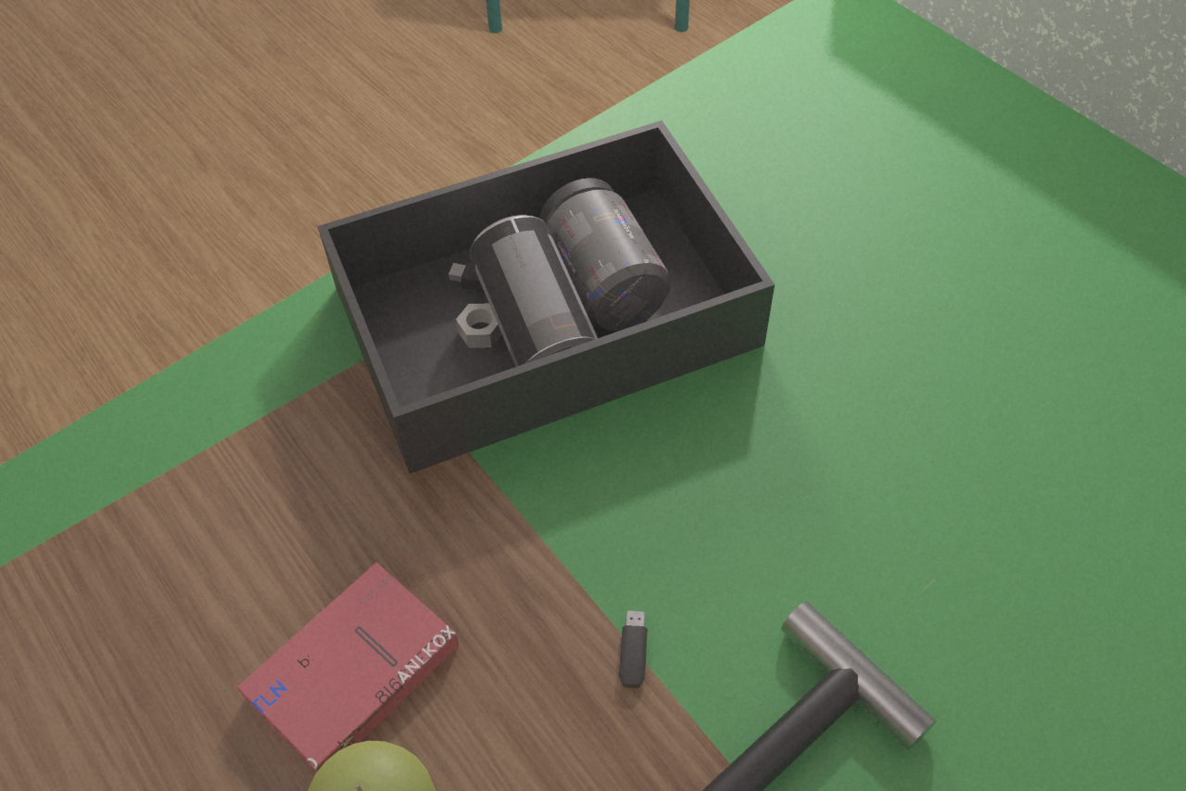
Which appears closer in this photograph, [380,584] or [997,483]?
[380,584]

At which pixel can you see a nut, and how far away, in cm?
[478, 334], 92.7 cm

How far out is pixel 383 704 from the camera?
0.752 meters

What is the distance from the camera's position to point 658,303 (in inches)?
36.67

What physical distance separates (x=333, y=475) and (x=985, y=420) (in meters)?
0.497

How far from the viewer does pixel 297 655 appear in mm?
771

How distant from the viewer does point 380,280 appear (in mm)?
984

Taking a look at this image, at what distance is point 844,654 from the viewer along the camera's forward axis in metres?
0.759

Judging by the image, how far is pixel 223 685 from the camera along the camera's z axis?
0.782 m

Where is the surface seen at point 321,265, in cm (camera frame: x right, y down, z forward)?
(-47.2, -22.6, 202.7)

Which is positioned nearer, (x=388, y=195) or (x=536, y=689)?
(x=536, y=689)

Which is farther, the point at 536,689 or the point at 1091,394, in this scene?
the point at 1091,394

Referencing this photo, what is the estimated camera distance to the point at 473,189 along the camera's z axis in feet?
3.120

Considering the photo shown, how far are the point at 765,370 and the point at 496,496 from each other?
0.780 feet

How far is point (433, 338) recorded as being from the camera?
0.947 metres

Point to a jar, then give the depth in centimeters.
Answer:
(606,255), 89.9 centimeters

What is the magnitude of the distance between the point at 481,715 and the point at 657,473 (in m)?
0.221

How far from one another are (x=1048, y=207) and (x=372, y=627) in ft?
2.222

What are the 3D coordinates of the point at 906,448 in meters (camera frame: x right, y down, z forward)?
(0.237, 0.040, 0.882)
